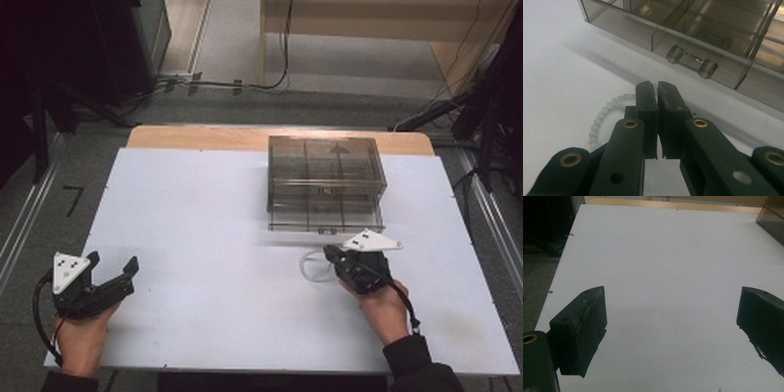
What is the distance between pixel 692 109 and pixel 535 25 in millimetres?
219

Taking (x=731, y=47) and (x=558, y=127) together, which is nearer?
(x=558, y=127)

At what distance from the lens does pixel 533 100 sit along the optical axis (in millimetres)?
156

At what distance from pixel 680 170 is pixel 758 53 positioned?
0.494ft

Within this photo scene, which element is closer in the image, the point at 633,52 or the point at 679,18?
the point at 633,52

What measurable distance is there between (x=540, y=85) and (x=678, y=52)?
13.5 centimetres

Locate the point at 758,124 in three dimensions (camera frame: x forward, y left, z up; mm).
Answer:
(157, -90, -23)

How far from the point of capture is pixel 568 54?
0.624 feet

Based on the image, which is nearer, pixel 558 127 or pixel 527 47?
pixel 558 127

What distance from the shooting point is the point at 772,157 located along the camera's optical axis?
0.197 feet

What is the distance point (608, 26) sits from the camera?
0.510 ft

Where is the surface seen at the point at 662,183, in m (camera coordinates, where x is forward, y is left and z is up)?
(0.126, -0.007, -0.061)

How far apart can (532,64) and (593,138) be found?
0.113 metres

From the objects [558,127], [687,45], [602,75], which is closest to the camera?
[687,45]

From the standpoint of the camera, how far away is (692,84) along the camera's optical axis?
0.176 metres

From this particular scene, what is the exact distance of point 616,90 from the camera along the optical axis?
0.546ft

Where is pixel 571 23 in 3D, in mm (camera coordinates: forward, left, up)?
(221, 106, 96)

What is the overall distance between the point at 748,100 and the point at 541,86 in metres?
0.197

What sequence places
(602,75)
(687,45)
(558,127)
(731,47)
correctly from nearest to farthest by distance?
(687,45)
(558,127)
(602,75)
(731,47)

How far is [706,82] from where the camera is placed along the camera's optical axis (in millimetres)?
178

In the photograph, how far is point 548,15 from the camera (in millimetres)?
228

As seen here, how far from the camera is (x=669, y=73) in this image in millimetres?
182

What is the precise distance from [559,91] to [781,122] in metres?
0.202
